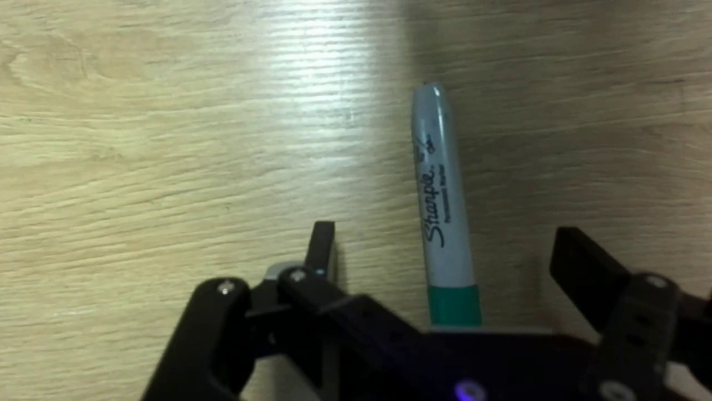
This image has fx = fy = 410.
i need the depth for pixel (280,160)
The camera is 19.1 cm from pixel (280,160).
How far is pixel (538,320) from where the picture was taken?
Approximately 18.9 cm.
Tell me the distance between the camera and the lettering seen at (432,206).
That's 18.2 cm.
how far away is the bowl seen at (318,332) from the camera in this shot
I can't see the bowl here.
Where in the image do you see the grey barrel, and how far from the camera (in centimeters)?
(450,267), 17.8 cm
